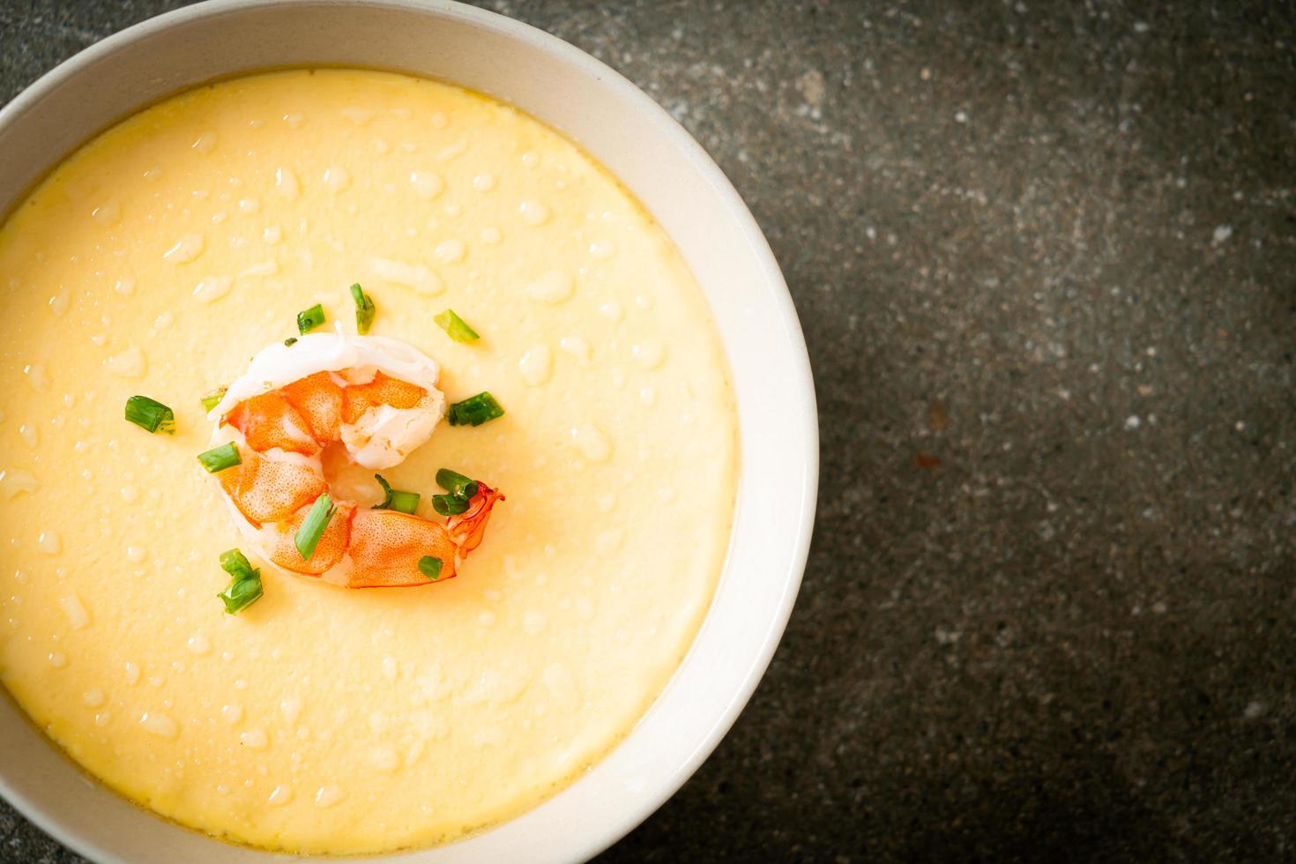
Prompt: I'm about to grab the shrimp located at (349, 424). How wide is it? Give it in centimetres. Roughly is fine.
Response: 4 centimetres

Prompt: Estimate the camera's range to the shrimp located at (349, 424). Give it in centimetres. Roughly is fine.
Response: 20 centimetres

